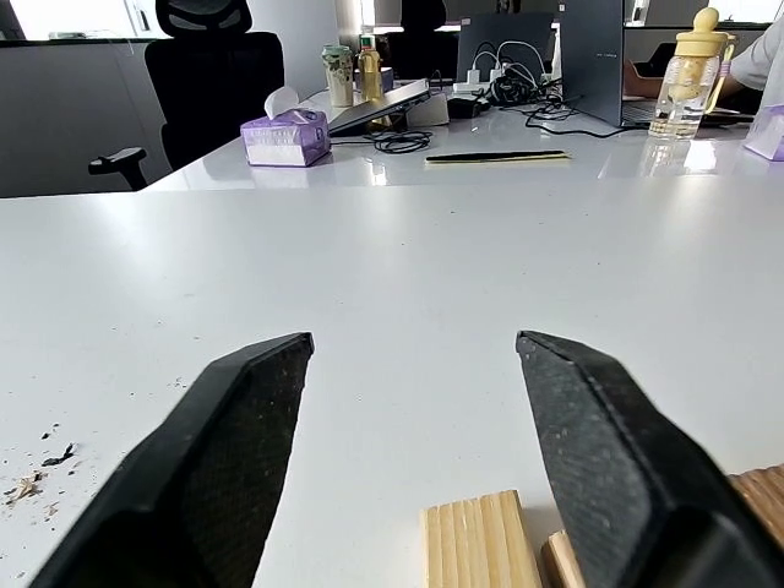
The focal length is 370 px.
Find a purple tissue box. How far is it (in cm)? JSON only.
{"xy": [284, 136], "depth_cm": 60.7}
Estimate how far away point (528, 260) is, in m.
0.351
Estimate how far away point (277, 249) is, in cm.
38.4
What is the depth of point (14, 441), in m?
0.191
